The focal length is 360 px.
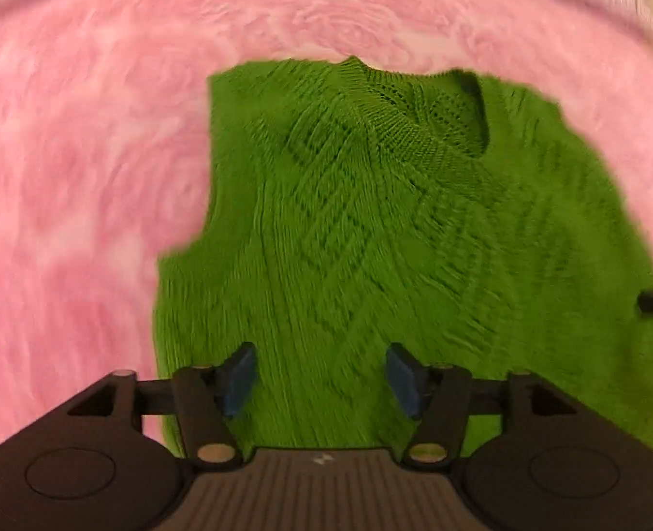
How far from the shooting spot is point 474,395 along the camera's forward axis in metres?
0.09

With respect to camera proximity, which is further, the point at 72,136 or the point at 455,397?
the point at 72,136

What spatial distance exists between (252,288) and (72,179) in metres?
0.16

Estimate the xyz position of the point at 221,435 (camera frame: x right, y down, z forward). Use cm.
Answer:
(-2.2, 3.5, 6.7)

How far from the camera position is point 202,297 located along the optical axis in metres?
0.18

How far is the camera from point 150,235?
19.8 centimetres

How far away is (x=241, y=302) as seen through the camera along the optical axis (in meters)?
0.18

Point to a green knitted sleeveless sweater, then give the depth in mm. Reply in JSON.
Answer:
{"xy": [378, 243], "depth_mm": 197}

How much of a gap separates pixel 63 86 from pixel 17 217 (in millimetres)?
135

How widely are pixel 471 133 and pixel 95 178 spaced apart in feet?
0.86

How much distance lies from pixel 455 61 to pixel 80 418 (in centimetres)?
38.1

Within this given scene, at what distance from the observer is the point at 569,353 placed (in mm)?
201

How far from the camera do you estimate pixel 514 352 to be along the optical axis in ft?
0.64

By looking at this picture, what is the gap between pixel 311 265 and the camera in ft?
0.62

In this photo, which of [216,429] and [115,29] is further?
[115,29]

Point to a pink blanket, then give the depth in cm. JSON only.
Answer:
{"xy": [64, 195], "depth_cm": 19.8}

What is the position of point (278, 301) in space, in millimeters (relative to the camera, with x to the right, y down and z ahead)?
(-24, 18, 182)

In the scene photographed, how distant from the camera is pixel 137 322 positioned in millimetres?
178

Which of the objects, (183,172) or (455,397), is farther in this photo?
(183,172)
